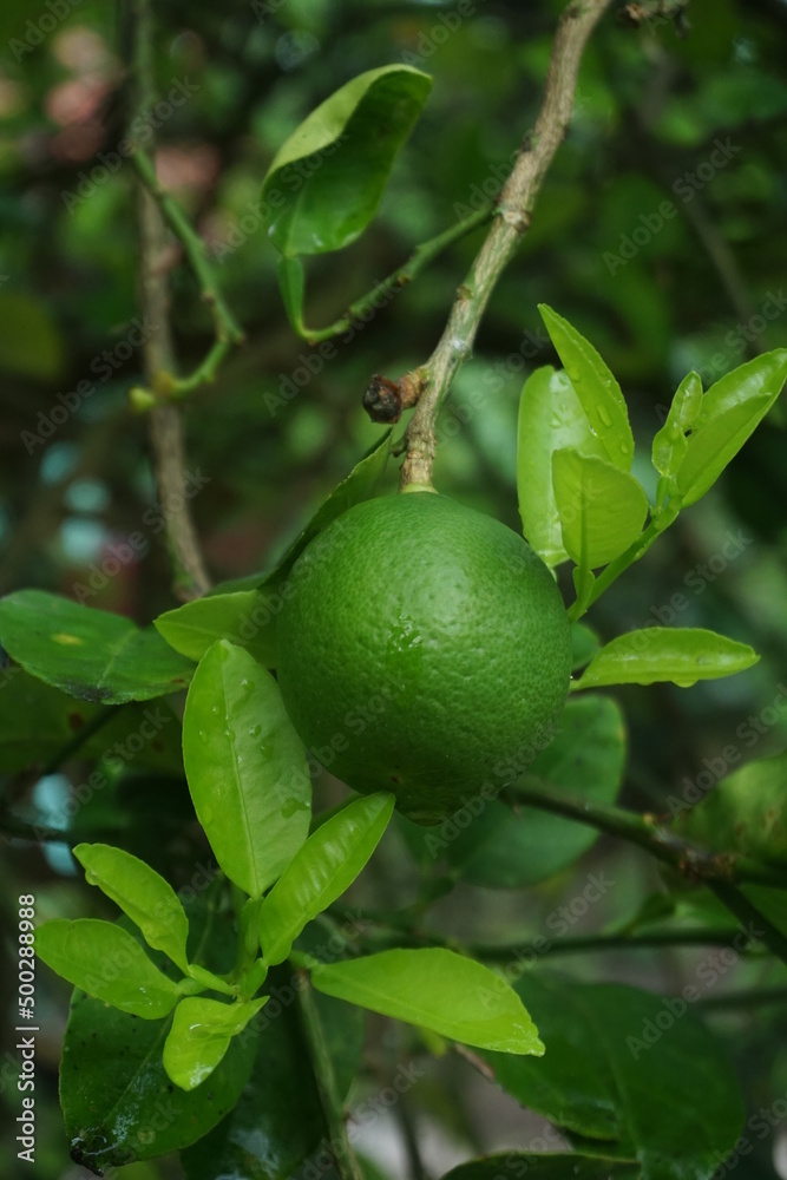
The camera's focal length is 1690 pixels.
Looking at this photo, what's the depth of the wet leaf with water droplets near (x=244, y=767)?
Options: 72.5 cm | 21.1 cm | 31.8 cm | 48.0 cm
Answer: 31.8 cm
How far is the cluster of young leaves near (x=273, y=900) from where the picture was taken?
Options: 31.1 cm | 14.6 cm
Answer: 31.1 cm
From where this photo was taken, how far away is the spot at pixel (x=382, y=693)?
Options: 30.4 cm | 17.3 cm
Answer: 30.4 cm
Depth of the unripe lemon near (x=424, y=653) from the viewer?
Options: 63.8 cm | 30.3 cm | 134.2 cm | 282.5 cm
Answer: 30.3 cm
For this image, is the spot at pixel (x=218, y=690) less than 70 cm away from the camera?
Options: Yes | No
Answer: Yes
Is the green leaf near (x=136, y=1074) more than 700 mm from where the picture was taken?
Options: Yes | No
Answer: No
